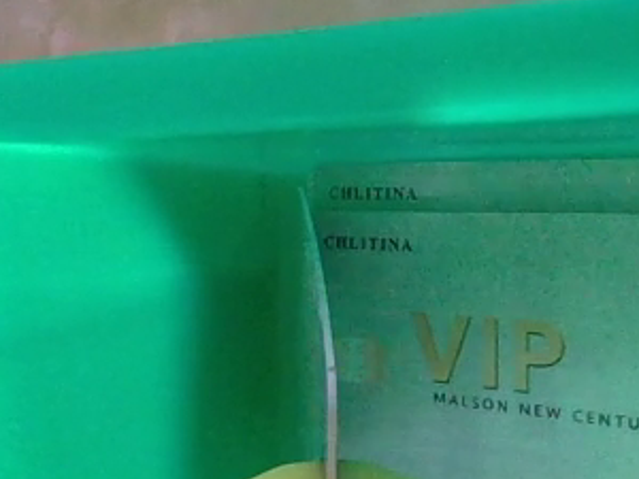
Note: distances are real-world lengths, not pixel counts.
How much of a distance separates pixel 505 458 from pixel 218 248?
0.061 m

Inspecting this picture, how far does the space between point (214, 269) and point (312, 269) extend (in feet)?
0.059

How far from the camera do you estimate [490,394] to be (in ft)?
0.462

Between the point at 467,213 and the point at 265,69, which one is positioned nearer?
the point at 265,69

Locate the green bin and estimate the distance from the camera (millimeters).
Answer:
(120, 309), 132 millimeters

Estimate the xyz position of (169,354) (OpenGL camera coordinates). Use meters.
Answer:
(-0.025, -0.019, -0.141)

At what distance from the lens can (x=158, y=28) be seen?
194 mm

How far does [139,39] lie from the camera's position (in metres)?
0.198

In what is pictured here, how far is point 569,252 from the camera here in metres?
0.133

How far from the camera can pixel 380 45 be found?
2.98 inches

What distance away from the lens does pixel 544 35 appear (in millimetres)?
68

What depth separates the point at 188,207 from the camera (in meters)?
0.143

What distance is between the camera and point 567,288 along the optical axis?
0.133 metres

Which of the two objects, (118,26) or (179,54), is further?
(118,26)

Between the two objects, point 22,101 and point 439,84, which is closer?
point 439,84

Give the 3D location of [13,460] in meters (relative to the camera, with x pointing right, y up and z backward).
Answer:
(-0.043, -0.031, -0.118)

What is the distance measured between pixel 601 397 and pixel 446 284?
1.21 inches

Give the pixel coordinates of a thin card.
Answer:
(324, 348)

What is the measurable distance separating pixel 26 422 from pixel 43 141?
0.043m
